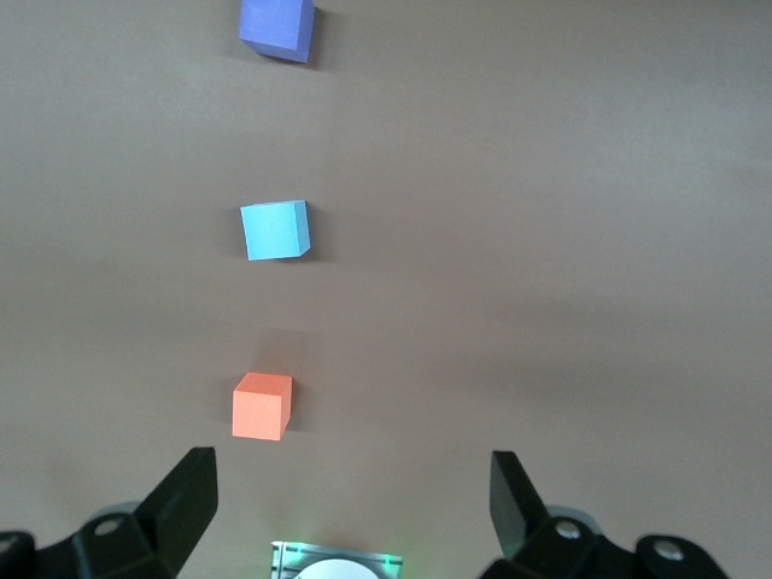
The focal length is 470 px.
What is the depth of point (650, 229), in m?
0.574
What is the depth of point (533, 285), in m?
0.594
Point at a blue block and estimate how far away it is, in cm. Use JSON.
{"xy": [274, 228], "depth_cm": 51.6}
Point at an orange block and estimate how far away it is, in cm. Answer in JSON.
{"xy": [262, 405], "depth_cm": 57.7}
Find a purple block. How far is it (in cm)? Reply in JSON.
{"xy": [276, 28], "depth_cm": 46.9}
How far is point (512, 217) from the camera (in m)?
0.573
